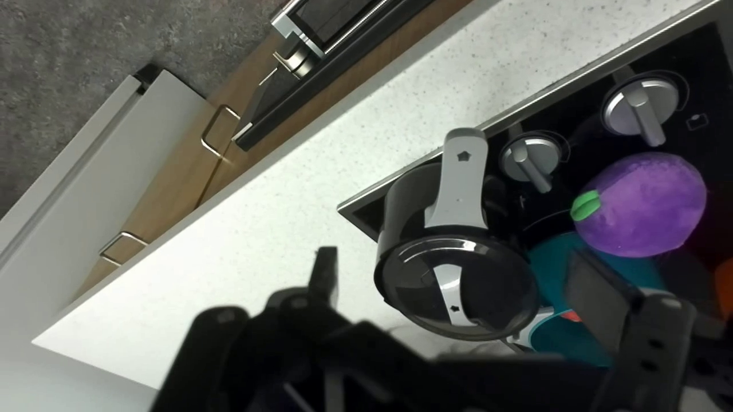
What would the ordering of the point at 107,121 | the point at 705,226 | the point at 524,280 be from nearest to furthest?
the point at 524,280, the point at 705,226, the point at 107,121

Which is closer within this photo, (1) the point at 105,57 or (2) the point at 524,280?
(2) the point at 524,280

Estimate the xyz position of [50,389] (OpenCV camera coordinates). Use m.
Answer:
(-0.563, 0.327, 0.747)

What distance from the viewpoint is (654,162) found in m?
0.28

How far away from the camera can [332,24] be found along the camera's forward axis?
1.603 feet

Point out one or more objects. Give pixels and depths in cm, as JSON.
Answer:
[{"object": "black pot", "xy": [408, 197], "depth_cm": 30.1}, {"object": "dark lid", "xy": [487, 286], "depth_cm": 28.3}]

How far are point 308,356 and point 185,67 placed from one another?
1464 mm

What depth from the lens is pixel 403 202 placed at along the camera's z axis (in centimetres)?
30.2

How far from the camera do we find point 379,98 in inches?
11.84

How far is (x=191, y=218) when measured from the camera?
0.45 metres

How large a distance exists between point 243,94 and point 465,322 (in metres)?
0.63

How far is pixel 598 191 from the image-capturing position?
29.1cm

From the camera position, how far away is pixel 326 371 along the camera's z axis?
97 mm

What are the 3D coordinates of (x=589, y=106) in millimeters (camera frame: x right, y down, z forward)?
(150, -68, 284)

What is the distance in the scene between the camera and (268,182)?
0.38 metres

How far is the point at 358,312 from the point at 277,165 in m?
0.26

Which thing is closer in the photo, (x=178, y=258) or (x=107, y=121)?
(x=178, y=258)

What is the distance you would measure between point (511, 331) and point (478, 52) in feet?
0.65
